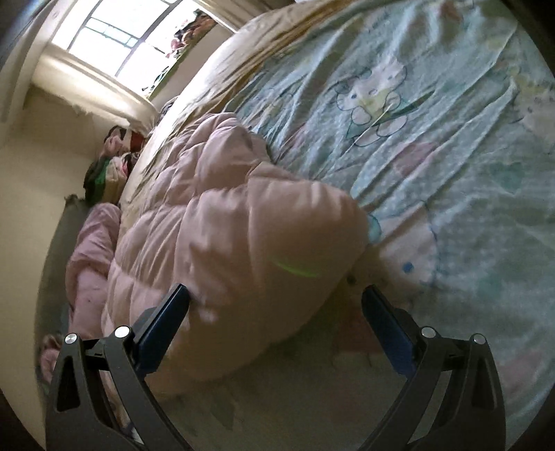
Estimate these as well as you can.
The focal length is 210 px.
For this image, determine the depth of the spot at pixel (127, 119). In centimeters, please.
The depth at the spot at pixel (127, 119) is 178.1 cm.
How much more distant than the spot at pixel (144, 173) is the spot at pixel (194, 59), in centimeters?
The spot at pixel (194, 59) sits deeper in the scene than the spot at pixel (144, 173), by 89.7 cm.
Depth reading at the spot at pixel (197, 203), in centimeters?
From where the picture was taken, the spot at pixel (197, 203) is about 13.1 cm away.
